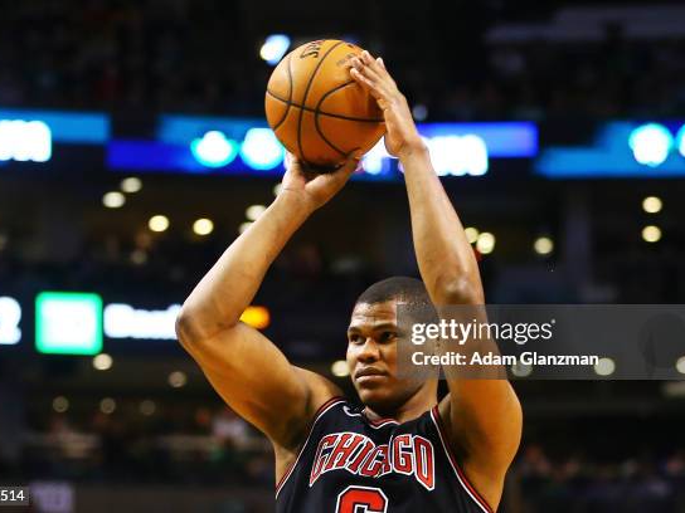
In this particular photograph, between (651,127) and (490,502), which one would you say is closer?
(490,502)

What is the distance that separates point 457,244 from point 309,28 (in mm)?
33381

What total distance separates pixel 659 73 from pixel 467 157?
4.11m

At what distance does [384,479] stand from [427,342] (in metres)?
0.44

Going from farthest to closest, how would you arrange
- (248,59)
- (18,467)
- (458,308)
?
(248,59), (18,467), (458,308)

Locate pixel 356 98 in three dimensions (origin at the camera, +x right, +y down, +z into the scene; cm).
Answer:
(4, -46, 638)

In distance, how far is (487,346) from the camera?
5.60 m

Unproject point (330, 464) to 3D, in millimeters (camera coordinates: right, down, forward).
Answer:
(-33, 577, 6115)

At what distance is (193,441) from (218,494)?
2528 mm

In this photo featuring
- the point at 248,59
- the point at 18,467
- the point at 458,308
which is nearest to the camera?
the point at 458,308

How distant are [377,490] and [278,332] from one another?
2557cm

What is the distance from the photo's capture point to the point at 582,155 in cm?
3241

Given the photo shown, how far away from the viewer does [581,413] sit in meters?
39.6

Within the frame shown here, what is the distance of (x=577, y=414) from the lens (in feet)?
130

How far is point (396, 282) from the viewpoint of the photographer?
6463 millimetres

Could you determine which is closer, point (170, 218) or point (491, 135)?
point (491, 135)

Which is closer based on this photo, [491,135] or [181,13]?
[491,135]

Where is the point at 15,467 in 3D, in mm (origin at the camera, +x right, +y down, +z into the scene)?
(-4327, 2793, 29195)

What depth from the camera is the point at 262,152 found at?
3175 cm

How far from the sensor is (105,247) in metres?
34.4

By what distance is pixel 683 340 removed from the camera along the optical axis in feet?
24.1

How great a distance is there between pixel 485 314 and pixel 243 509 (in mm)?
21980

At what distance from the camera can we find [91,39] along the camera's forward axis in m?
35.3
